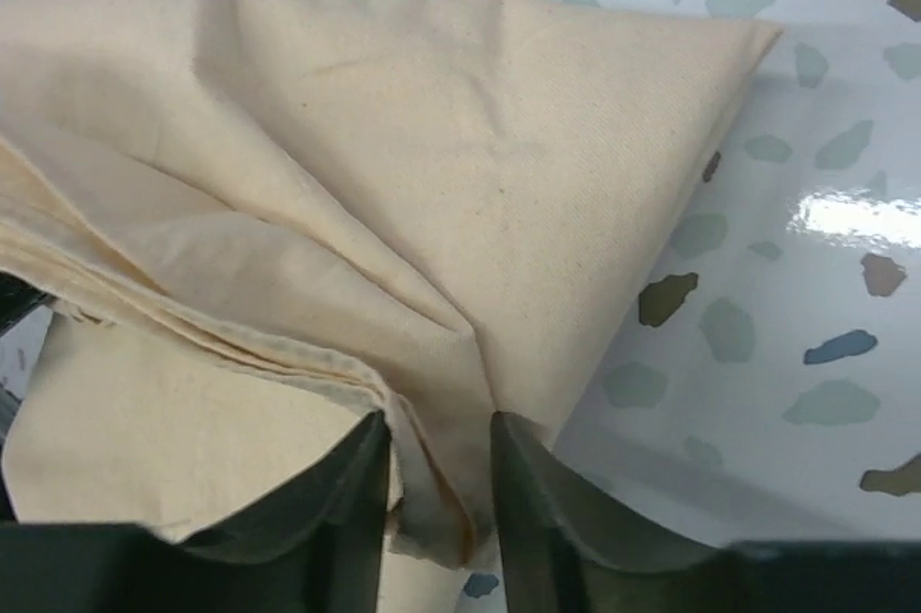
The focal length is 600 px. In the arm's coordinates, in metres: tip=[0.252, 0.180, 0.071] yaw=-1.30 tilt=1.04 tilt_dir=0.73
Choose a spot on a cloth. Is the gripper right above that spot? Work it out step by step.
Cloth: at (398, 196)
Going straight down, the gripper lands at: (440, 426)
Offset right in the image ~ -0.019 m
Offset up in the image ~ 0.061 m
Image right, in the arm's axes = (cos(yaw), sin(yaw)) = (cos(-1.30), sin(-1.30)) = (0.267, -0.964)
Image up, in the arm's axes = (-sin(yaw), cos(yaw)) = (0.964, 0.267)
Move = offset right * image right + offset up * image up = -0.019 * (0.267, -0.964) + 0.061 * (0.964, 0.267) = (0.054, 0.035) m
New position = tip + move = (0.252, 0.180) + (0.054, 0.035) = (0.306, 0.215) m
Length of the move = sqrt(0.054**2 + 0.035**2) = 0.064 m
Lined up (within 0.02 m)? 0.064 >= 0.02, so no
